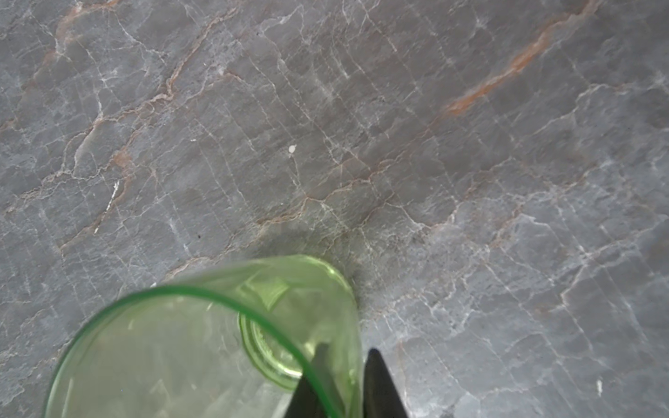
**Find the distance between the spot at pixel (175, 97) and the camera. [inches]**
I'd say 7.0 in.

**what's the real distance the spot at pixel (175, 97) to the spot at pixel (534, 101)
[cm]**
Around 18.8 cm.

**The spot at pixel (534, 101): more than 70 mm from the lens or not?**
Yes

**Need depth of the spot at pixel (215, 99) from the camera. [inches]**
Its depth is about 6.8 in.

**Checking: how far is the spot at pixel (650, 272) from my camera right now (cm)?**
Roughly 13.3 cm from the viewpoint.

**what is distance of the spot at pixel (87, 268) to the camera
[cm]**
Depth: 19.8 cm.

